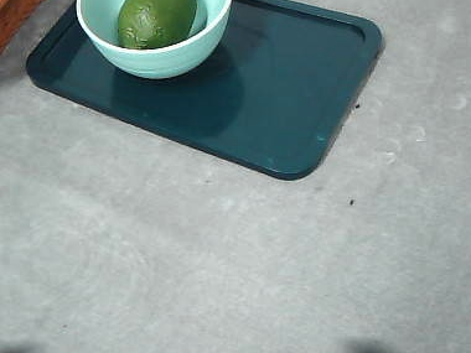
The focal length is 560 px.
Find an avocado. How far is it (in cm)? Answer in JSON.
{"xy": [158, 14], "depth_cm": 43.2}
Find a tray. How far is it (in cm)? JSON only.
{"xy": [265, 104], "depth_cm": 44.0}
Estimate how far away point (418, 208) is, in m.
0.384
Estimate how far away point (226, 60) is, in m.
0.469
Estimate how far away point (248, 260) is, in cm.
38.0
